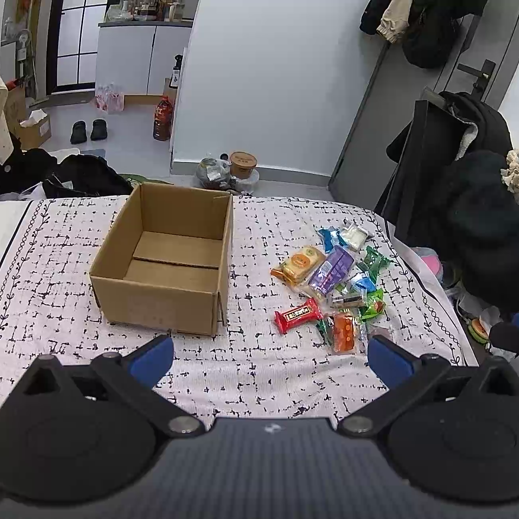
To reach the box at pixel [159, 265], the green packet at pixel [375, 303] would have to move horizontally in the image, toward the left.
If the purple packet at pixel [335, 267] were picked up and set down at the box at pixel [159, 265], it would have traveled across the image to the left.
